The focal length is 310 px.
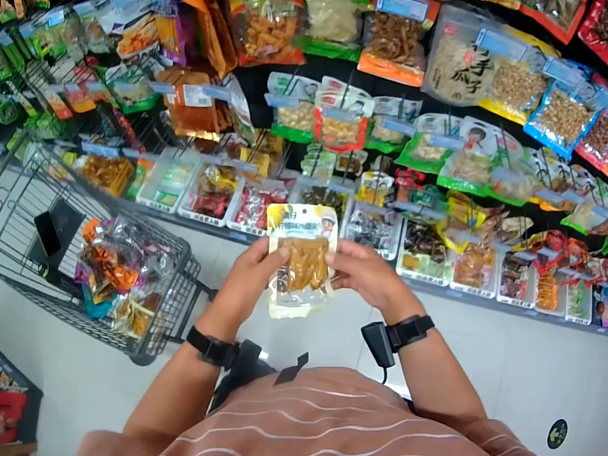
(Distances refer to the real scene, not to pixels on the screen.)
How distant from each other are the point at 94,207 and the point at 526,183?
1539 millimetres

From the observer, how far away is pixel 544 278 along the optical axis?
4.044 ft

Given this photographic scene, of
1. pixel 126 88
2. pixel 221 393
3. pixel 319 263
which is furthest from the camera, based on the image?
pixel 126 88

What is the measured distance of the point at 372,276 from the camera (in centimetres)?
43.7

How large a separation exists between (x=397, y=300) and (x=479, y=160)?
62.4cm

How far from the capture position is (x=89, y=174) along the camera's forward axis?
4.536 ft

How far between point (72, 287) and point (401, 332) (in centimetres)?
113.3

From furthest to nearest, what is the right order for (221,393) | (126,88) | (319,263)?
(126,88) > (319,263) > (221,393)

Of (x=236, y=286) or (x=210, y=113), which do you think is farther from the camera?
(x=210, y=113)

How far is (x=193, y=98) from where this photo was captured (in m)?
0.861

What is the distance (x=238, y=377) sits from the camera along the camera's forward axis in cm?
39.7

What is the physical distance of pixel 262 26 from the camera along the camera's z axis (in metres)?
0.602

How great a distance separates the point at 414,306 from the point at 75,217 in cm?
114.4

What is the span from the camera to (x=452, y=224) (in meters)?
1.020

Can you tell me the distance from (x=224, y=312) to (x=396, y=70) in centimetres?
65.2

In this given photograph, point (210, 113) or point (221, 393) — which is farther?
point (210, 113)

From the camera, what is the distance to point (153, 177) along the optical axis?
1377 millimetres

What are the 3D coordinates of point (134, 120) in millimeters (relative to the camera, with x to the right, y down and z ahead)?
(-726, -469, 1142)

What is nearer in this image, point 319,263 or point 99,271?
point 319,263

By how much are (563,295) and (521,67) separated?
1.238 m

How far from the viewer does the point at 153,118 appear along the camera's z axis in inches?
45.45

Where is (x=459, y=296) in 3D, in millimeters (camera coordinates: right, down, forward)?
(697, 301, 1247)

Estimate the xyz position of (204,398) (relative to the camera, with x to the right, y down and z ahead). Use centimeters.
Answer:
(-13.3, 22.7, 35.4)
